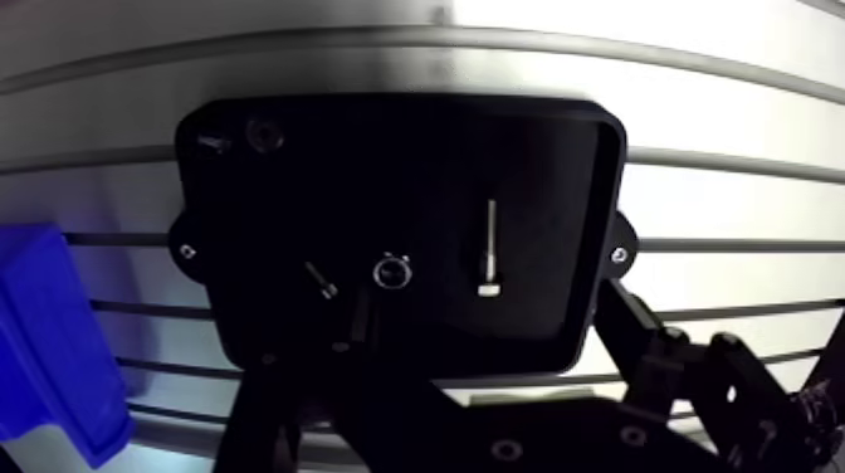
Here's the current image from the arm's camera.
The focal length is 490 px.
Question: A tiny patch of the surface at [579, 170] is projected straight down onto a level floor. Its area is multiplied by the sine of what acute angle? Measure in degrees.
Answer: roughly 88 deg

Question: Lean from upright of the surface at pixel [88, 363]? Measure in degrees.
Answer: roughly 2 deg

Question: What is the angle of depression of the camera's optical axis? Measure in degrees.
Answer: roughly 61 deg

